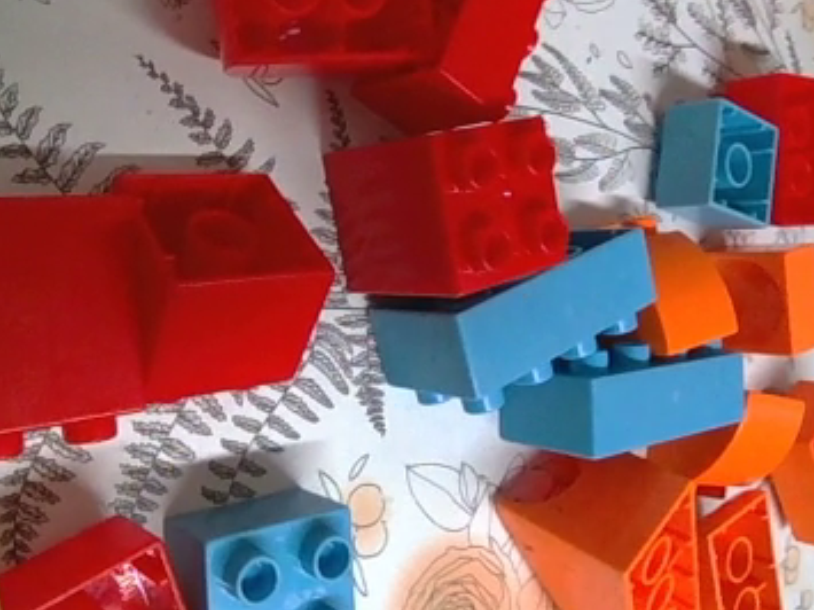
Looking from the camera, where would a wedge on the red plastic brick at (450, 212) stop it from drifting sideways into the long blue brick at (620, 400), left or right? right
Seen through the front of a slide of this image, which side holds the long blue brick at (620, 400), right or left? right
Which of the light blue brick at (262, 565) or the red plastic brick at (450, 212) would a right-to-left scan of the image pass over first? the red plastic brick
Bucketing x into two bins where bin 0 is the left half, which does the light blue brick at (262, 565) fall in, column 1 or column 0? column 0
